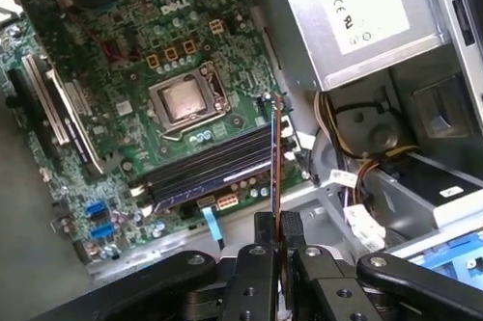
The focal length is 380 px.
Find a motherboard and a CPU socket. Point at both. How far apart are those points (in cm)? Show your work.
Motherboard: at (137, 94), depth ≈ 36.2 cm
CPU socket: at (191, 98), depth ≈ 35.9 cm
Offset in the image plane ≈ 5.2 cm
Depth offset = 36.2 - 35.9 = 0.3 cm
Distance = √(offset in the image plane² + depth offset²) = √(5.2² + 0.3²) = 5.2 cm
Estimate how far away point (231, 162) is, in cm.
36.5
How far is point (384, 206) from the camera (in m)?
0.34
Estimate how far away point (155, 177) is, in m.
0.37
